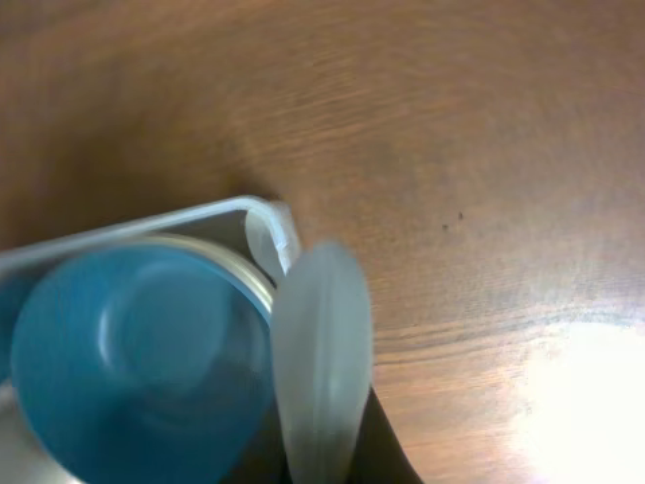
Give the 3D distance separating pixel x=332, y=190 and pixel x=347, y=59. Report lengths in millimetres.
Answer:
88 mm
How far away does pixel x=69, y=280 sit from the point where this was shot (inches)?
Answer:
10.0 in
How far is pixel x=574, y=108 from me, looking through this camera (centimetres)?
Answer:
28.7 cm
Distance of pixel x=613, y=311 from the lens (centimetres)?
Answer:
31.1 cm
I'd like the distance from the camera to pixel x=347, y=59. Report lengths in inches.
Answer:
11.6 in
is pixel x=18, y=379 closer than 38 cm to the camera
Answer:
yes
